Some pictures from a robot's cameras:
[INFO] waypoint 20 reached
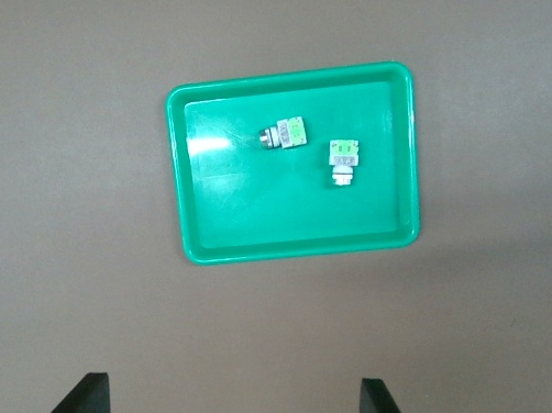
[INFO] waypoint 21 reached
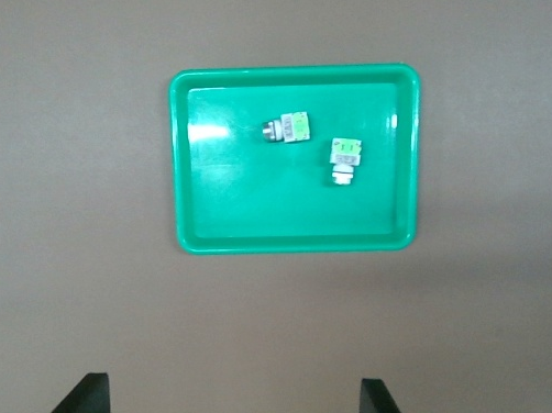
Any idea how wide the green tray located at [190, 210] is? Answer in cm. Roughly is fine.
Approximately 34 centimetres.

